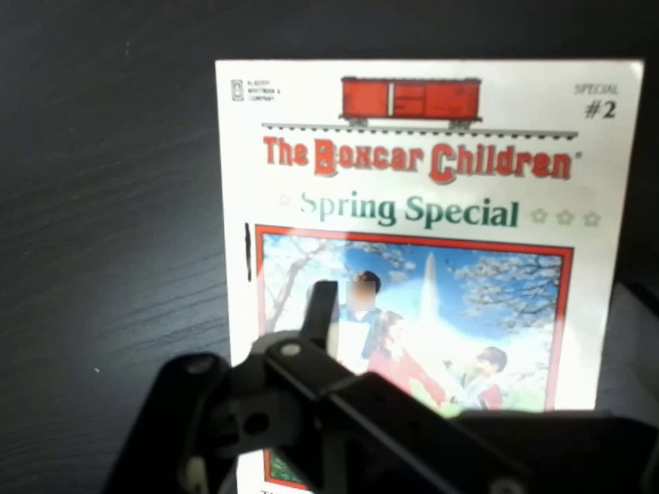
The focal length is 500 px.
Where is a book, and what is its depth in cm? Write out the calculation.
Position in the image: (425, 173)
Edge pixels: (225, 238), (617, 237)
Size in the image = sqrt((617 - 225)^2 + (238 - 237)^2) = 392 px
Physical size: about 14.1 cm
Distance from the camera = focal length * physical size / size in the image = 500 * 14.1 / 392 = 18.0 cm
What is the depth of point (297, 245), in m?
0.189
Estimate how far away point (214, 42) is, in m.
0.179
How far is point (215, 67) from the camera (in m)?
0.181
